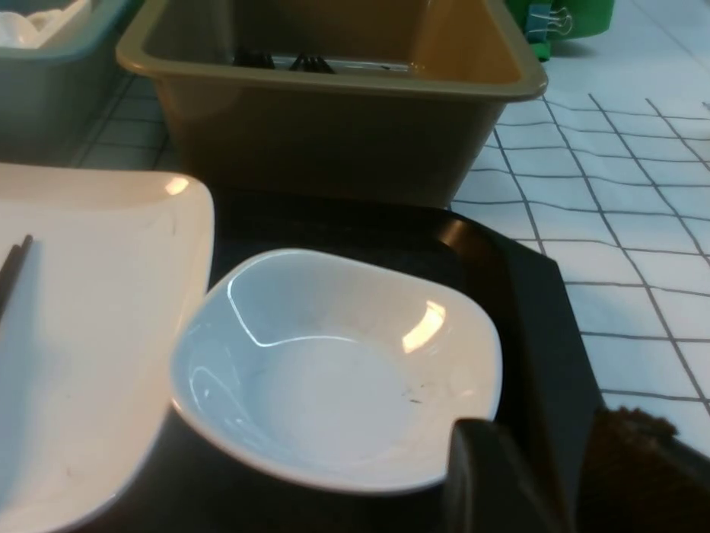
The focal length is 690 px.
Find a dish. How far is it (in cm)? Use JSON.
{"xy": [325, 372], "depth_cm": 31.3}
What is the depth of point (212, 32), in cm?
56.4
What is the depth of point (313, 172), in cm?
40.8
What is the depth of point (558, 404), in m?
0.279
